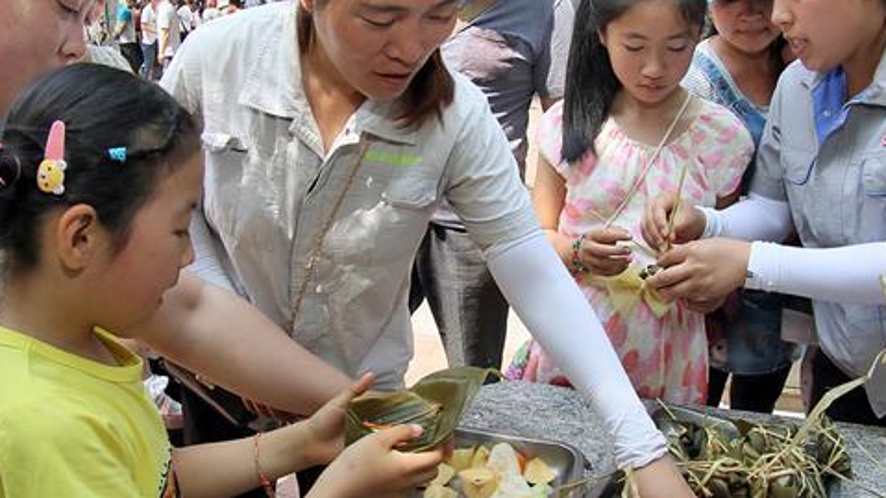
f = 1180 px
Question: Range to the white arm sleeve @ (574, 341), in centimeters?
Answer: 141.5cm

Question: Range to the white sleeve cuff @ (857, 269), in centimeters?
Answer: 145.7cm

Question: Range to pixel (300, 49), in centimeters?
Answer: 142.9cm

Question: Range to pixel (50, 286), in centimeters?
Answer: 104.0cm

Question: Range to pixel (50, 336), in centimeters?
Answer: 105.1cm

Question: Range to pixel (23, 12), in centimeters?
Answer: 121.8cm

